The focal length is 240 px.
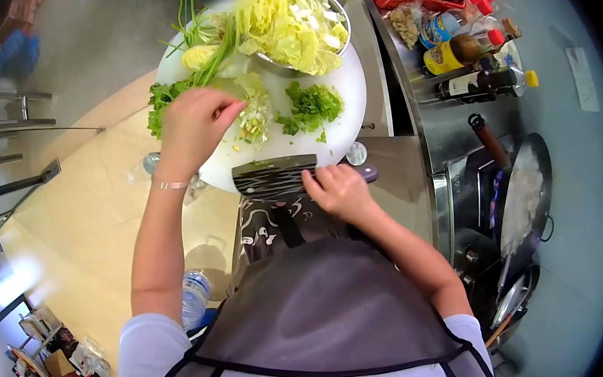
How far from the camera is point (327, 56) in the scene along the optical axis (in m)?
0.302

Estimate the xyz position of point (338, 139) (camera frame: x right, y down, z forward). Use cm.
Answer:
(7.3, -9.5, 44.9)

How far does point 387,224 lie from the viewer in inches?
13.94

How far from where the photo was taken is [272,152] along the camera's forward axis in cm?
43.2

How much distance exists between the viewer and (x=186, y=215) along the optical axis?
1.133 m

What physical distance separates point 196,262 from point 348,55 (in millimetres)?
1324

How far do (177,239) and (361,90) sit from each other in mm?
421

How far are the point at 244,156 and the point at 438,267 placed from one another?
0.389 m

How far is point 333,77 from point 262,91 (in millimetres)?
141

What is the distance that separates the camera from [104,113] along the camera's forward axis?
0.941m

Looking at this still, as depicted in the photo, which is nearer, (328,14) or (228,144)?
(328,14)

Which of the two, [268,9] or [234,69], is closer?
[268,9]

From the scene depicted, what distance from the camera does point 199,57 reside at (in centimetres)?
32.8

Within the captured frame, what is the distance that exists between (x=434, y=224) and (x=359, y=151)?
30.5 cm

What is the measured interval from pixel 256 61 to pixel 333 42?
0.501 ft

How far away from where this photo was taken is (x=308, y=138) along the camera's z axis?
0.444 m

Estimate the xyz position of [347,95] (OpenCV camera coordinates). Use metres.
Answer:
(0.094, -0.183, 0.433)

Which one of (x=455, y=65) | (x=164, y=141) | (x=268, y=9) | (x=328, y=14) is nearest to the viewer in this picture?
(x=164, y=141)

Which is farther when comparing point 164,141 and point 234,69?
point 234,69

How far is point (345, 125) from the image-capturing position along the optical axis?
0.445m

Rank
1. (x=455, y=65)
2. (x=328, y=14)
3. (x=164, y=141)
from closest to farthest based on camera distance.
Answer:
1. (x=164, y=141)
2. (x=328, y=14)
3. (x=455, y=65)

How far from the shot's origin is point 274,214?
0.506 meters

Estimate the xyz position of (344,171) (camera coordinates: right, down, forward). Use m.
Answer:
(0.065, -0.026, 0.353)
